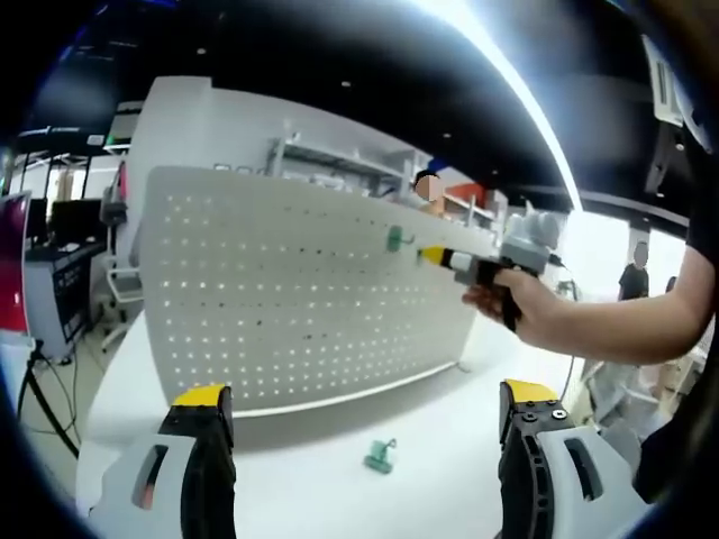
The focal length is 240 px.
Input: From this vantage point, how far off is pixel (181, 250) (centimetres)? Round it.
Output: about 22 cm
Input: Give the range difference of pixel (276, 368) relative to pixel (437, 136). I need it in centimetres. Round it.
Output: about -261 cm
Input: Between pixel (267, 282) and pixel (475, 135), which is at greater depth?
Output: pixel (475, 135)
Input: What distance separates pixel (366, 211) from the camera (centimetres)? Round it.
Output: about 35 cm
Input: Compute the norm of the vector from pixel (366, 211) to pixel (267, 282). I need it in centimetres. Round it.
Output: about 17 cm
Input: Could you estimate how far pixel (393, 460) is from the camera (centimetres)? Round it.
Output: about 28 cm
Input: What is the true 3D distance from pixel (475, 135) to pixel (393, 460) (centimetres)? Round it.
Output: about 364 cm
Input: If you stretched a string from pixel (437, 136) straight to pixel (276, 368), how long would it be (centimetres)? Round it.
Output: about 359 cm
